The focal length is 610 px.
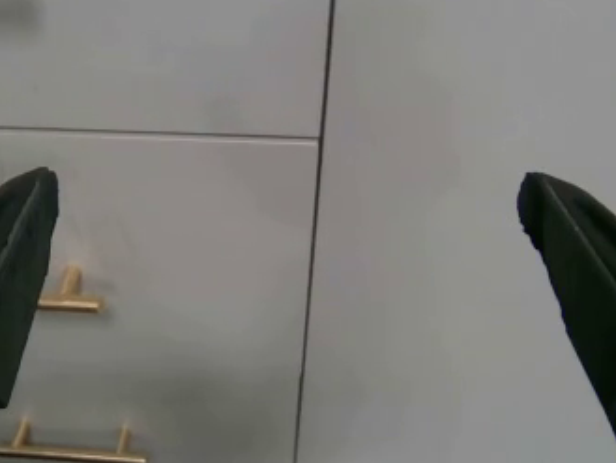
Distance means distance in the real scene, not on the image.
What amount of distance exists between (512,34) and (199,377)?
1.139ft

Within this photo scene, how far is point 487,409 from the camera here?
554 millimetres

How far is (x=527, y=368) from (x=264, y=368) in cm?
20.7

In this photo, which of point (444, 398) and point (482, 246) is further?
point (444, 398)

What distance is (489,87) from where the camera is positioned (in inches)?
12.07

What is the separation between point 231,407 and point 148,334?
0.13m

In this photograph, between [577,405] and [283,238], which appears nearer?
[283,238]

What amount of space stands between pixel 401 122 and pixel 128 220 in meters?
0.17

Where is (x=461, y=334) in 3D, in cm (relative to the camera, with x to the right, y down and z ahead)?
(11.1, 7.5, 46.6)

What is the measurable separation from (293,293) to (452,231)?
112mm

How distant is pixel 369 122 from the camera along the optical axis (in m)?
0.32

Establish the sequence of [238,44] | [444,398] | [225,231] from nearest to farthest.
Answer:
1. [238,44]
2. [225,231]
3. [444,398]

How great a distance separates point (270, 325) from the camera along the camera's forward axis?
0.45 m

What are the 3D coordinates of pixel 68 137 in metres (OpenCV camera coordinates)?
(-0.127, -0.049, 0.311)

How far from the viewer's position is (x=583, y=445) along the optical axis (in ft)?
2.02

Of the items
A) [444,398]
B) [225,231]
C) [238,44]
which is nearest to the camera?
[238,44]

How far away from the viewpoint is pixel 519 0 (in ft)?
0.90

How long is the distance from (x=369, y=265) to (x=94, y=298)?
0.18 m

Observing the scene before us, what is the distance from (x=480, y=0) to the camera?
0.27 meters

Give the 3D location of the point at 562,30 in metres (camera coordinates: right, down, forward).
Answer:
(0.115, -0.092, 0.286)

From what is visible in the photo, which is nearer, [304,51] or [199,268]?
[304,51]

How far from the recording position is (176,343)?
457 mm

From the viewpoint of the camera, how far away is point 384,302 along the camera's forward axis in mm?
432
